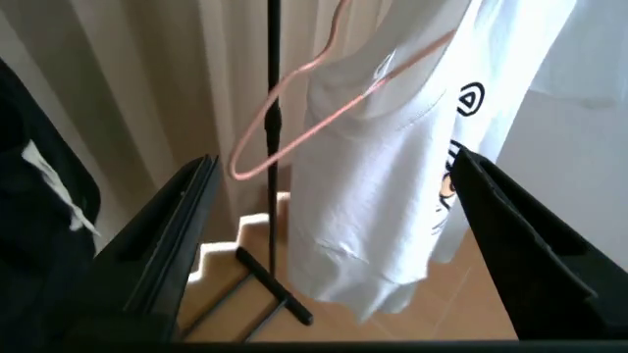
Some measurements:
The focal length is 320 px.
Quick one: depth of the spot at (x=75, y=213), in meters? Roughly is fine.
0.40

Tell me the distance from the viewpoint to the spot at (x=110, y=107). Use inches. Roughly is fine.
24

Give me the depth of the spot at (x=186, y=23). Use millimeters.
612

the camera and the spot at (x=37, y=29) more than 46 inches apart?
no

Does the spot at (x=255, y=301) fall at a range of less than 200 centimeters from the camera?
yes

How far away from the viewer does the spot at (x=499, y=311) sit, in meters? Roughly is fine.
1.22

